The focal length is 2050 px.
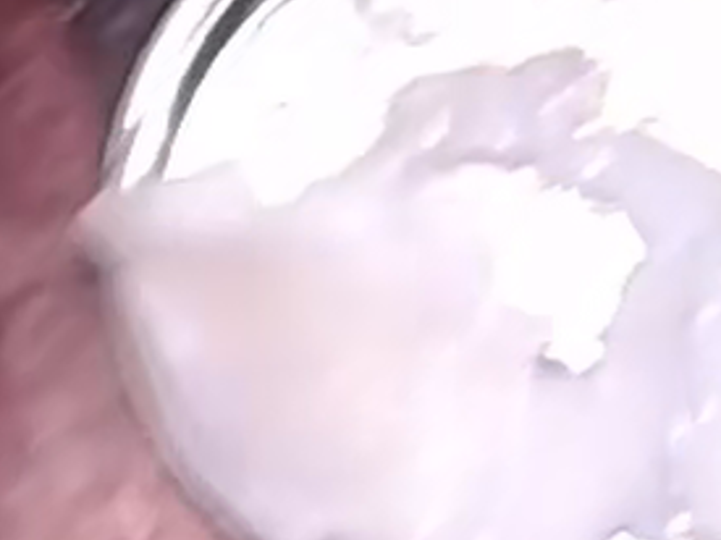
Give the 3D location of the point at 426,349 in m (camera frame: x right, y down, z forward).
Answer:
(0.010, 0.012, 0.303)

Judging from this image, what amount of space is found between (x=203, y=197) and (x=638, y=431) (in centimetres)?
7.5

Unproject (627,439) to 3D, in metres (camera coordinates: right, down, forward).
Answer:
(0.040, 0.025, 0.312)

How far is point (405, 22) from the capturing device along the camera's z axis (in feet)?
1.107

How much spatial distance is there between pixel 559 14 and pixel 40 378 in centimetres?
10.4

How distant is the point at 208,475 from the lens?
30.8 centimetres

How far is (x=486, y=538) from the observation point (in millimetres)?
300

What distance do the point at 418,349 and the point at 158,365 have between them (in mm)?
40

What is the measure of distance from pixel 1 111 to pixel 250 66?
0.136 feet

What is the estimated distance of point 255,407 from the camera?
306 mm

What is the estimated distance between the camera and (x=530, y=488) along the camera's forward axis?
30.3cm

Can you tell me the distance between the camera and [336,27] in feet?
1.102

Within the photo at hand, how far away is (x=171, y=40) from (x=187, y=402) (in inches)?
2.35

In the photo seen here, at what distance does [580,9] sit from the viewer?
13.35 inches

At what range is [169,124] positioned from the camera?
326 millimetres

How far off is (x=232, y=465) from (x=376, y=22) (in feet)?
0.260

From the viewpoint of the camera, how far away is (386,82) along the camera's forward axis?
0.336 meters

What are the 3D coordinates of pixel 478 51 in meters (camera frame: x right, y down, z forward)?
(0.019, -0.036, 0.337)
